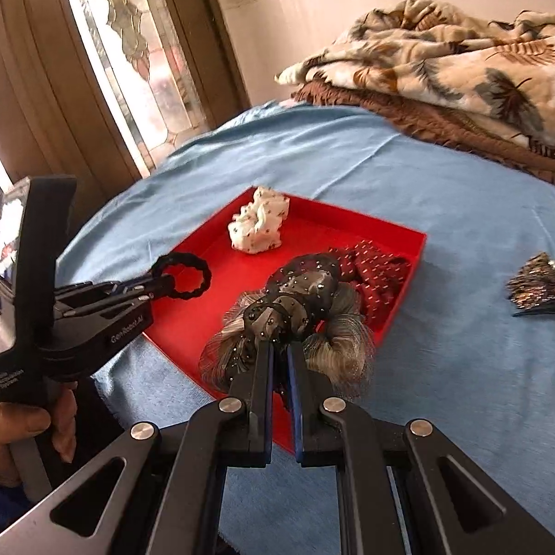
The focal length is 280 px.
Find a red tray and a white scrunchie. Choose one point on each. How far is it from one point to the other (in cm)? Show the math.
Red tray: at (314, 226), depth ≈ 33.6 cm
White scrunchie: at (255, 226), depth ≈ 31.2 cm
Offset across the image ≈ 7.0 cm
Depth offset = 33.6 − 31.2 = 2.4 cm
Distance = √(offset across the image² + depth offset²) = √(7.0² + 2.4²) = 7.4 cm
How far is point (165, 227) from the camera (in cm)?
40.6
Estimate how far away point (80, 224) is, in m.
0.821
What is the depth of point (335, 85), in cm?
58.5
